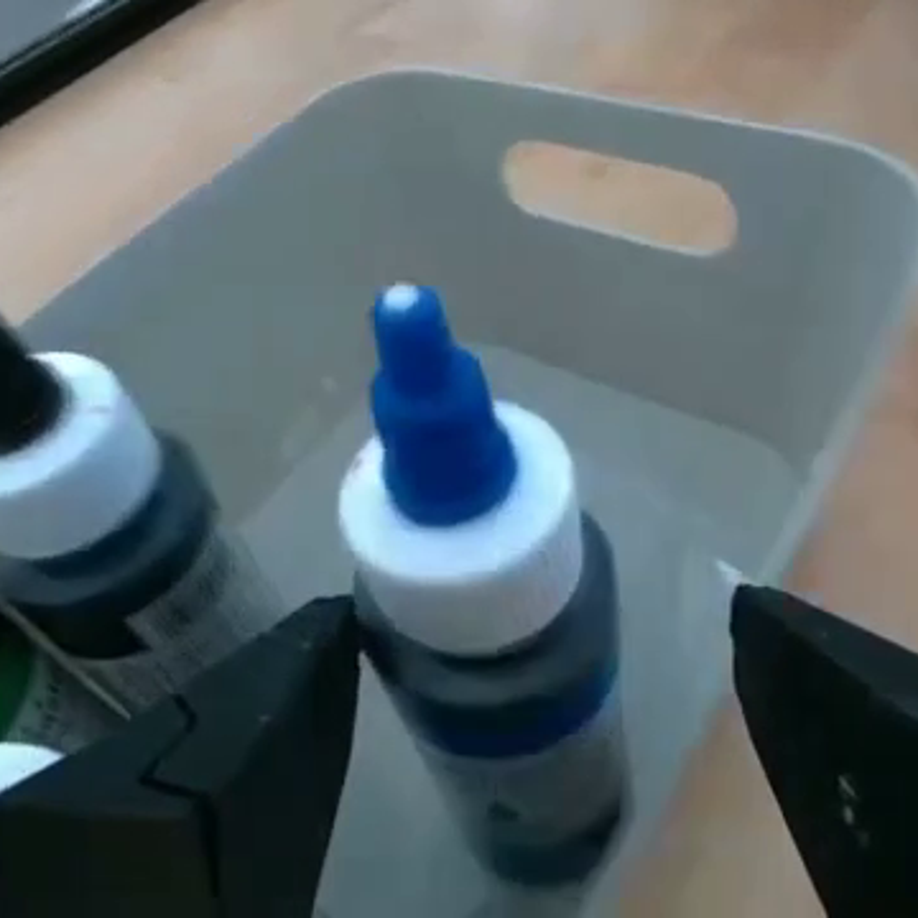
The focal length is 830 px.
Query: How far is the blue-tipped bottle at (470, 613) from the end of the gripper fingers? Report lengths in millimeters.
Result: 27 millimeters
